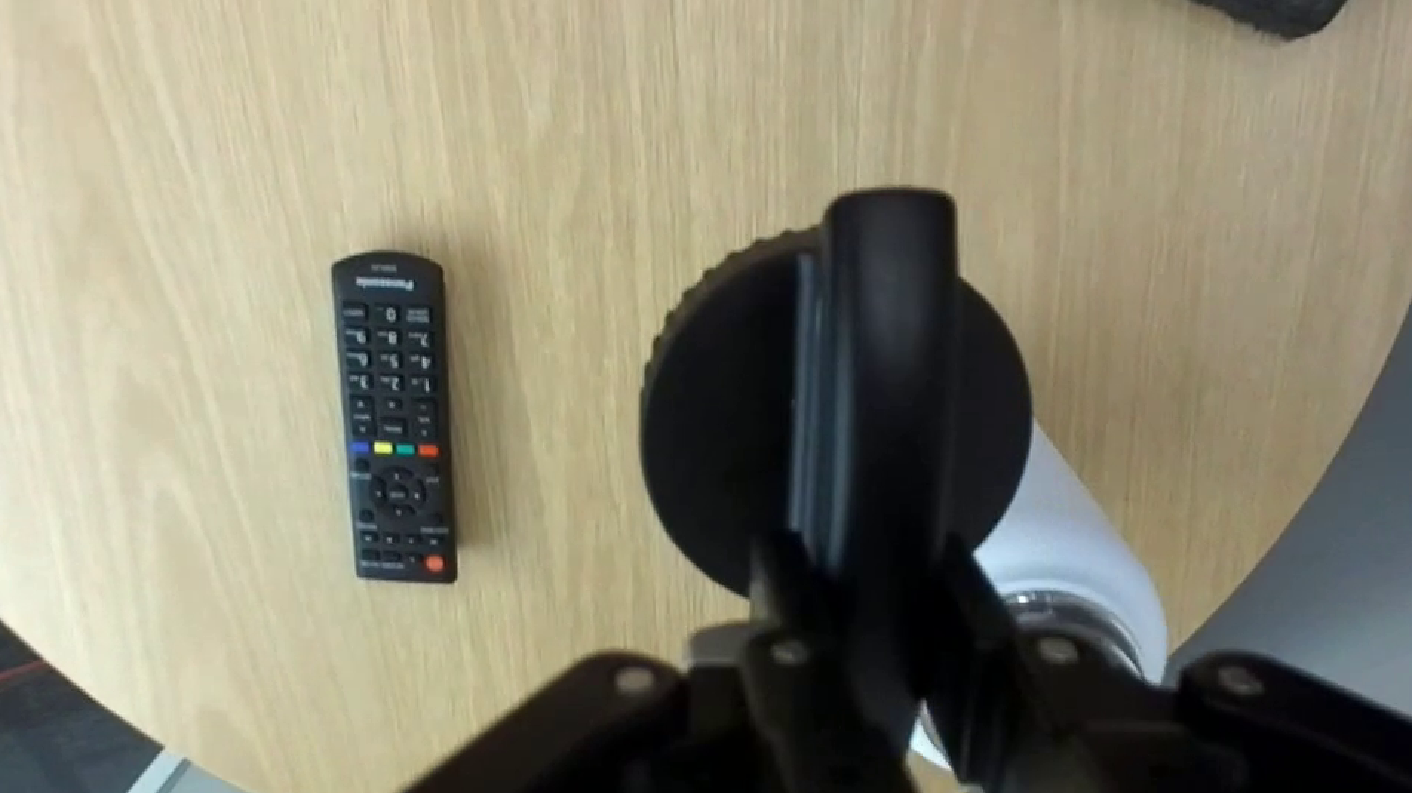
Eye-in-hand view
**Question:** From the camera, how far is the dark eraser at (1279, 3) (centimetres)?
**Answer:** ~41.5 cm.

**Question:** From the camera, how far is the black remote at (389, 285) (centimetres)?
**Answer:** ~48.6 cm.

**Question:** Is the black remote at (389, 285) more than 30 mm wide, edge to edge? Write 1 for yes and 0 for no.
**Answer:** 1

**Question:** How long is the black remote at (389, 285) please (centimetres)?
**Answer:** ~15.8 cm.

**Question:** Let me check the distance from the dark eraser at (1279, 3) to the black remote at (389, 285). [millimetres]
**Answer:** ~376 mm.

